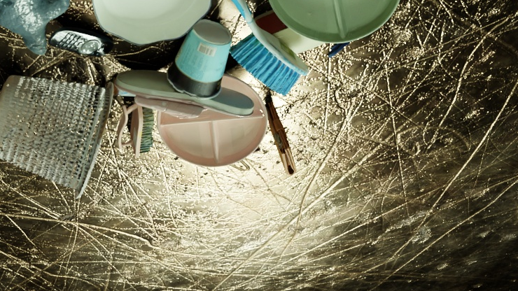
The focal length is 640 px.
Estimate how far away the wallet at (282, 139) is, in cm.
139.6
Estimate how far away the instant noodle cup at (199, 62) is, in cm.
119.6
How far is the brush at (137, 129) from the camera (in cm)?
133.2
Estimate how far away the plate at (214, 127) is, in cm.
133.3
